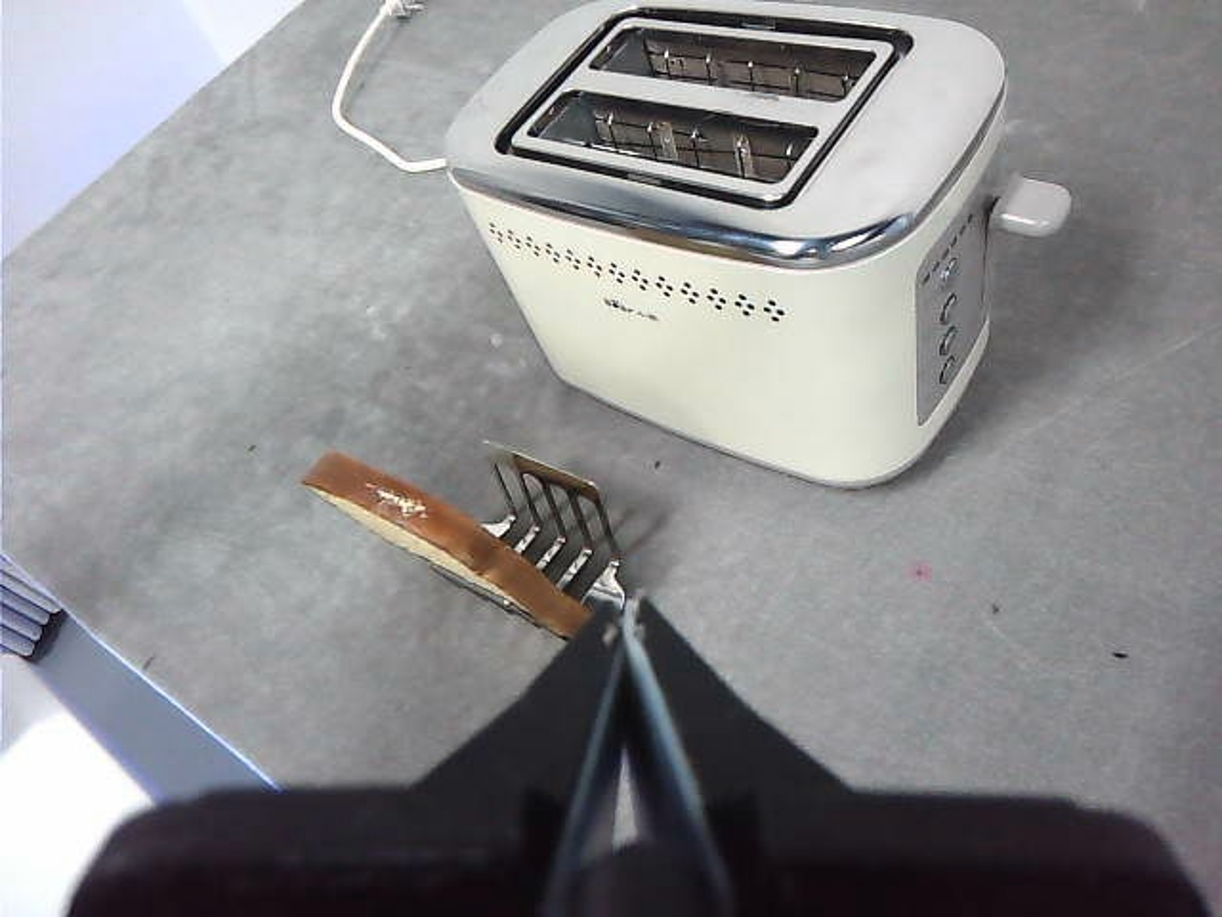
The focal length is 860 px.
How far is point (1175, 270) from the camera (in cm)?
49.2
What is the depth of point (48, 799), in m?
0.502
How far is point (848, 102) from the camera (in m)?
0.358
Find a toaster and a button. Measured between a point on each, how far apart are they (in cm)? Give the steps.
Toaster: pixel (745, 287), depth ≈ 35.3 cm
Button: pixel (1032, 203), depth ≈ 36.7 cm
Gap across the image ≈ 12.9 cm
Depth gap = 36.7 - 35.3 = 1.4 cm
Total distance = √(gap across the image² + depth gap²) = √(12.9² + 1.4²) = 13.0 cm
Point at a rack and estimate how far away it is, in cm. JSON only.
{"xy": [556, 518], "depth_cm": 49.5}
